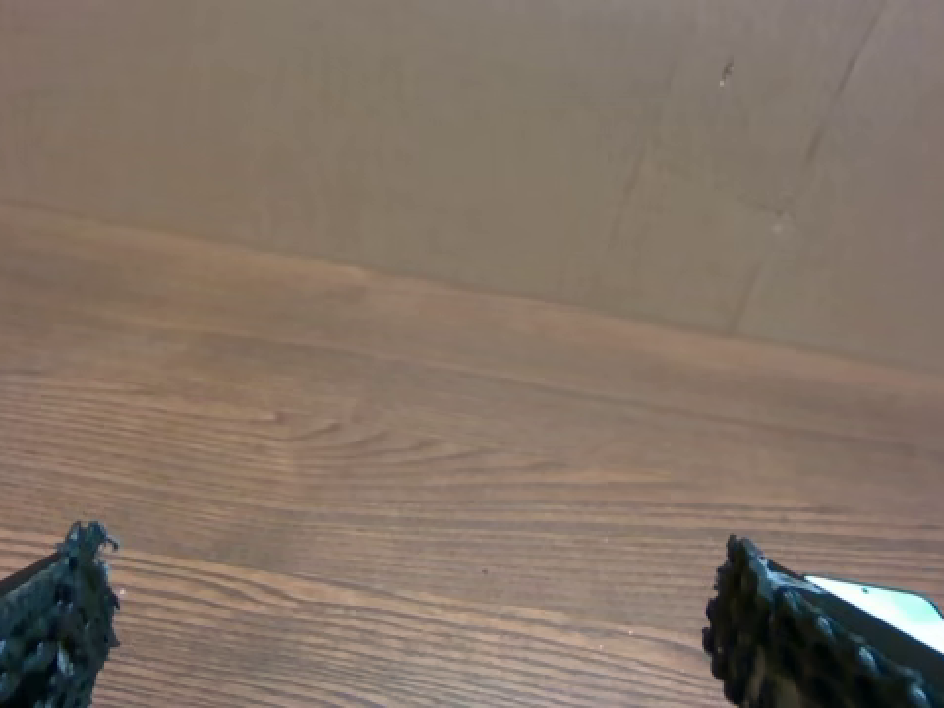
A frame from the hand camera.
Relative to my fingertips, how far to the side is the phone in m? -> Right: 0.258 meters
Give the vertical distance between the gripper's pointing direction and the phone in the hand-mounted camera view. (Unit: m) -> Down: 0.199 meters
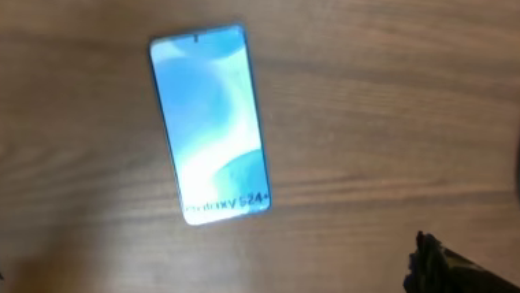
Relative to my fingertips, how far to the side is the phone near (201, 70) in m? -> Left: 0.004 meters
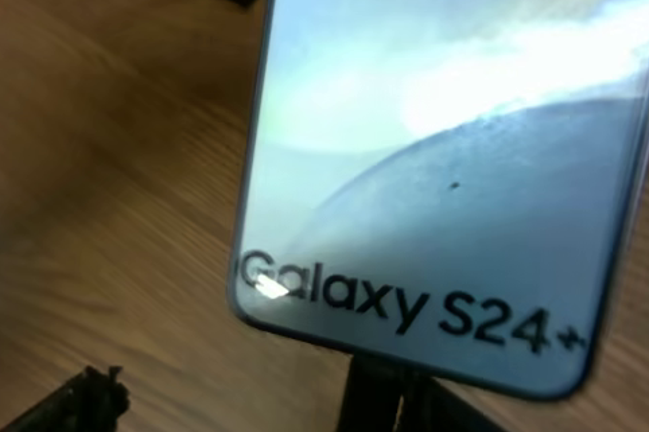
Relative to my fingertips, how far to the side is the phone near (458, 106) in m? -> Right: 0.036 meters
